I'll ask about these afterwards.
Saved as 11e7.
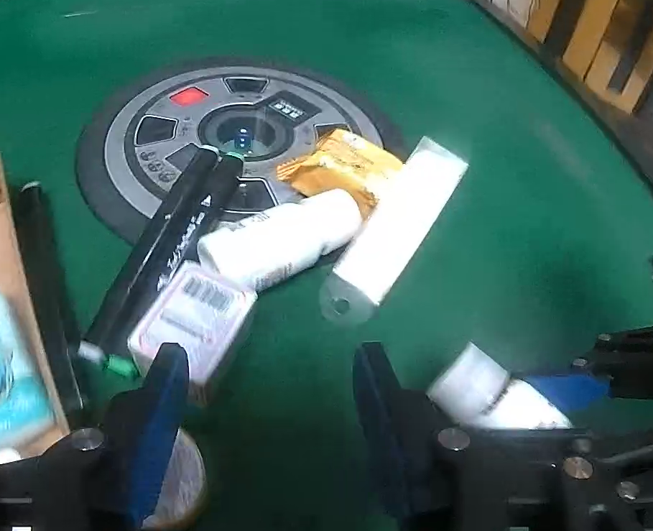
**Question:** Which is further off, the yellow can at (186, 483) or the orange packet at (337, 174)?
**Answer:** orange packet

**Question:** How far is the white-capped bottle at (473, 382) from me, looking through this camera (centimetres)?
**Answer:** 16.1

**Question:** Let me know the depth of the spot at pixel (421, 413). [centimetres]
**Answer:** 8.9

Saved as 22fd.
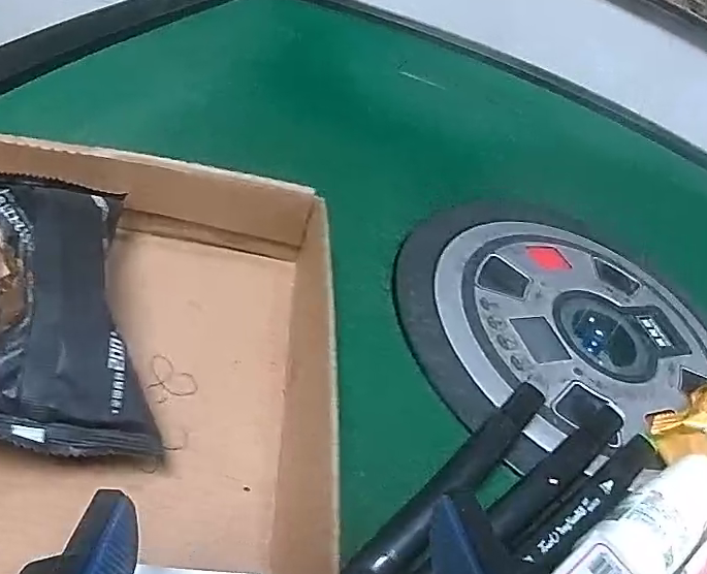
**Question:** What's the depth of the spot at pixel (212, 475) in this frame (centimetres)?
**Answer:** 19.0

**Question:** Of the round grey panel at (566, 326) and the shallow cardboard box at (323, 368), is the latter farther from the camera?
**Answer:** No

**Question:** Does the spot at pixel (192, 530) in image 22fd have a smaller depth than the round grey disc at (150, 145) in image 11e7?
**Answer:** Yes

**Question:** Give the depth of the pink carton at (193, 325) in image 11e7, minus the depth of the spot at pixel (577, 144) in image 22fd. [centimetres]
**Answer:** -35.5

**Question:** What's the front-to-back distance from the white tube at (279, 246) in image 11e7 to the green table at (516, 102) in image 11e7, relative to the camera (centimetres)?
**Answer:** 19.7

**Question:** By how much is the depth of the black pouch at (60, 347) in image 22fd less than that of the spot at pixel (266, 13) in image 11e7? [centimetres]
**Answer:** 24.7

